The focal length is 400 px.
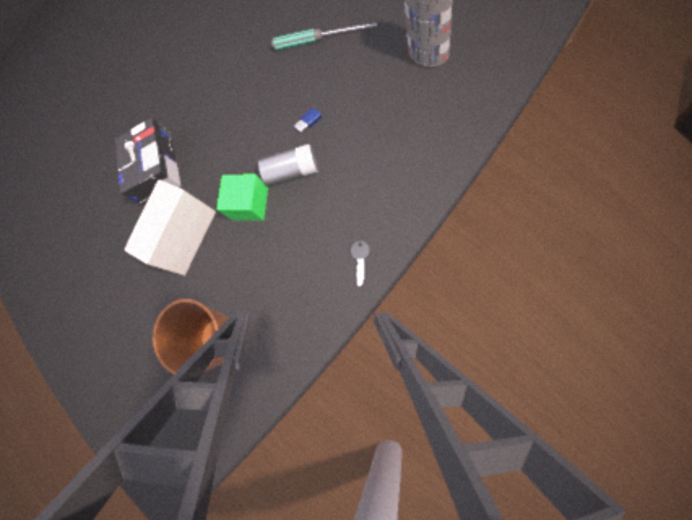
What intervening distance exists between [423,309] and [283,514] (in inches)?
35.54

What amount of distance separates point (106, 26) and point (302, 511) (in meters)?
1.559

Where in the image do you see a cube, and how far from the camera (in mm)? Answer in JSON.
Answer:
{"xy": [242, 197], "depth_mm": 417}

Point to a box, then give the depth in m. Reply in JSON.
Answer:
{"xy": [169, 228], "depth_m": 0.392}

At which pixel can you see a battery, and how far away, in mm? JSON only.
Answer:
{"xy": [288, 164], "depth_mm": 427}

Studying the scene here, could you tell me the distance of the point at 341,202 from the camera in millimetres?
442

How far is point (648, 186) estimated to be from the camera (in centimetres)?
125.5

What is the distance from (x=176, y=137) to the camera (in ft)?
1.637

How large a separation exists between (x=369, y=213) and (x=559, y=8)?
0.438 meters

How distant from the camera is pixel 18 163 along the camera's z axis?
0.565 m

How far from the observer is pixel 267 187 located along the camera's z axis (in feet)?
1.501

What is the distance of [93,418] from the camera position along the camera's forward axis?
43.8 centimetres

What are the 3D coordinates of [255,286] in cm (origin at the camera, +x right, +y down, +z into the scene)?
(-10.2, 3.0, 43.8)

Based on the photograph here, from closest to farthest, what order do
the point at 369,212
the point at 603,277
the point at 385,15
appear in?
the point at 369,212, the point at 385,15, the point at 603,277

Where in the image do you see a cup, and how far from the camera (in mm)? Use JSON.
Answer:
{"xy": [185, 332], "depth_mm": 404}

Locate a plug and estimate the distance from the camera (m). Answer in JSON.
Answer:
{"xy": [307, 119], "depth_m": 0.460}

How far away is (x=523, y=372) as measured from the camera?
3.998ft

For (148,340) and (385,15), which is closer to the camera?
(148,340)

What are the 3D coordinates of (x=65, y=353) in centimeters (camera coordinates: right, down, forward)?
(-40.6, 13.8, 46.4)

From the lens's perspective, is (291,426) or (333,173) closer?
(333,173)

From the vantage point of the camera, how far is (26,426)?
4.818 feet

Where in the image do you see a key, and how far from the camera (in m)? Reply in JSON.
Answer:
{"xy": [361, 257], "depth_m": 0.423}

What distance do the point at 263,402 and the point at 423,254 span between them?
1019 mm
